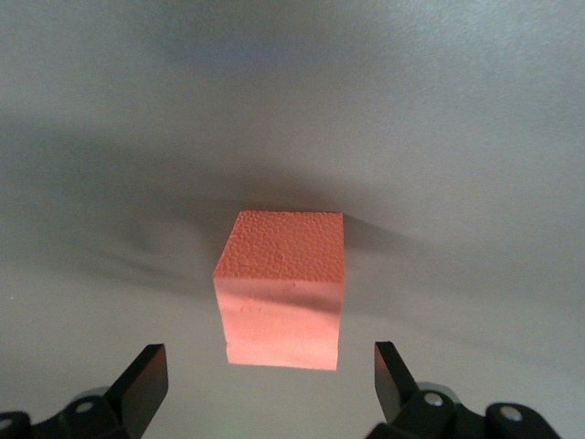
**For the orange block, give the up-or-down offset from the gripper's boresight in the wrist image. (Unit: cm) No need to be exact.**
3 up

